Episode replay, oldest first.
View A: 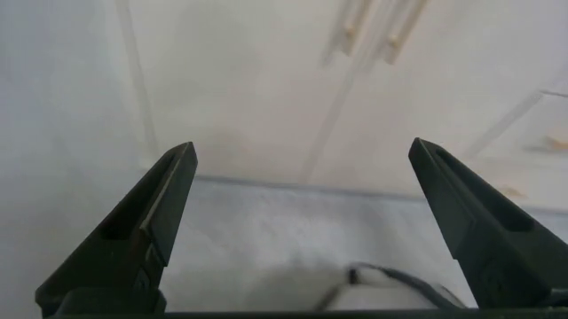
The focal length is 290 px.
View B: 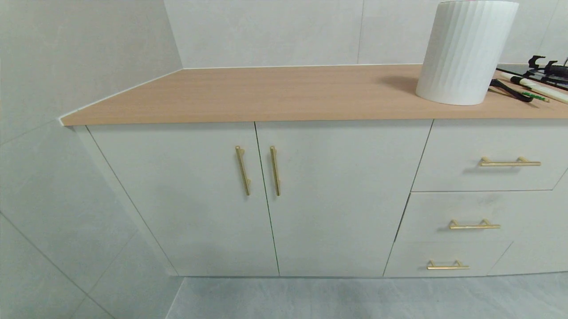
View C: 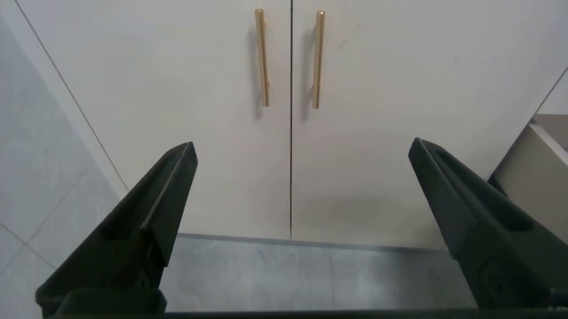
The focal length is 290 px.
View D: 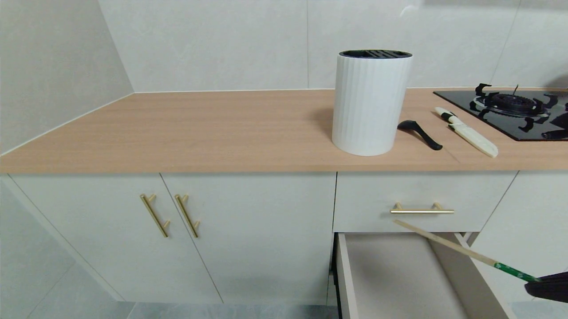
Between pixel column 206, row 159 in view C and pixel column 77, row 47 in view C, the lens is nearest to pixel column 77, row 47 in view C.
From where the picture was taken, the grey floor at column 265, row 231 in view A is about 81.5 cm away.
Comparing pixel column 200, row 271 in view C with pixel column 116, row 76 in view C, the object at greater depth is pixel column 200, row 271 in view C.
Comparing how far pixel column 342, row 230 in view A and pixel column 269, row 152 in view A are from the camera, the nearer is pixel column 269, row 152 in view A.
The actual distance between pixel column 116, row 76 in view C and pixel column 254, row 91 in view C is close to 22.3 cm.
